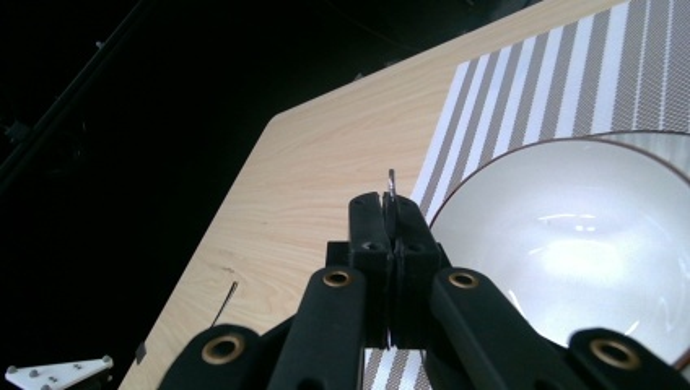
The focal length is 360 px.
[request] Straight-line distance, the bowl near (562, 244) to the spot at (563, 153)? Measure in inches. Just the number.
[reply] 2.2
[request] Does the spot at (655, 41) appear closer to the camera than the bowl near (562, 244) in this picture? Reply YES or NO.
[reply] NO
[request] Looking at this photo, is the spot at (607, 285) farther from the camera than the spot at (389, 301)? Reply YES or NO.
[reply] YES
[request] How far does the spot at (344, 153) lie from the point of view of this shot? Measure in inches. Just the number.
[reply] 18.4
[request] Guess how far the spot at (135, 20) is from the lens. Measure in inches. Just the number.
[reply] 42.8
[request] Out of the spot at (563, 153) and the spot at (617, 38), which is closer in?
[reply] spot at (563, 153)
